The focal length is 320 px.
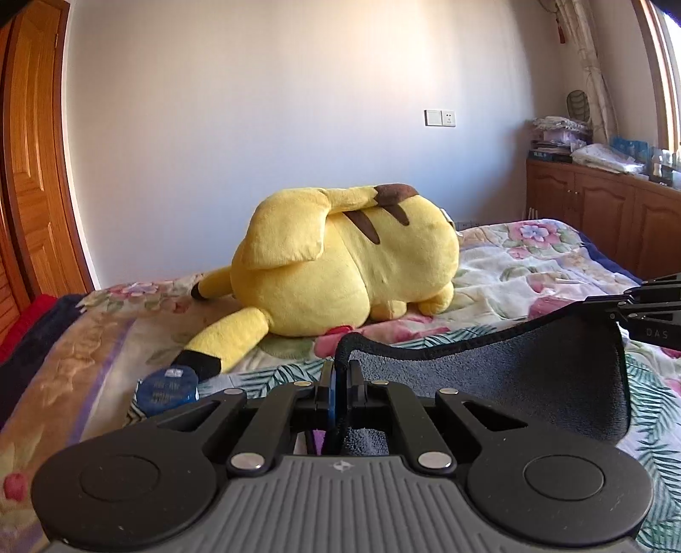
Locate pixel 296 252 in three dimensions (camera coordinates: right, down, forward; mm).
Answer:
(-63, -56, 413)

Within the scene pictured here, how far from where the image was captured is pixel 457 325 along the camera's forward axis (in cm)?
47.2

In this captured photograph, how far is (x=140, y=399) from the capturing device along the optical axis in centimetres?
24.3

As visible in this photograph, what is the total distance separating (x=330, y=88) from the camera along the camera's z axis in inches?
47.68

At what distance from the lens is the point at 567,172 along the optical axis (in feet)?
3.956

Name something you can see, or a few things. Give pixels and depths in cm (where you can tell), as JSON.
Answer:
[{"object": "towel", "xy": [489, 378]}, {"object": "white wall switch", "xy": [439, 118], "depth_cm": 134.3}, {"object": "plain pale wall", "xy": [255, 106], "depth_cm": 118.5}, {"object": "yellow plush", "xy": [349, 259], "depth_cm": 47.0}, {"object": "wooden cabinet", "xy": [596, 209], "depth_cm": 108.5}, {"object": "round blue lid", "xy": [168, 385], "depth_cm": 26.4}]

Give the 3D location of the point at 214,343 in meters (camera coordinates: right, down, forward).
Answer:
(-0.165, 0.062, 0.380)

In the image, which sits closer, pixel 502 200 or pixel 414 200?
pixel 414 200

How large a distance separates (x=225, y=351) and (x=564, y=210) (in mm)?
1658

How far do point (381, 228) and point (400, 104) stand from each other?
1154 millimetres

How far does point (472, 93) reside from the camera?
1306 mm

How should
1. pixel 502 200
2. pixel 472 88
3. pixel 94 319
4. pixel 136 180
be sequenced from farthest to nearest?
1. pixel 502 200
2. pixel 472 88
3. pixel 136 180
4. pixel 94 319

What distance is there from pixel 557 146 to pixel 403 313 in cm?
150.8

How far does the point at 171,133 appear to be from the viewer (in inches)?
45.12

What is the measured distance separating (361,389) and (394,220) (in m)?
0.414

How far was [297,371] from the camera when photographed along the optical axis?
1.233 ft

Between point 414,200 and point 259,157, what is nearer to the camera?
point 414,200

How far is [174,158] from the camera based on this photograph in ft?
3.932
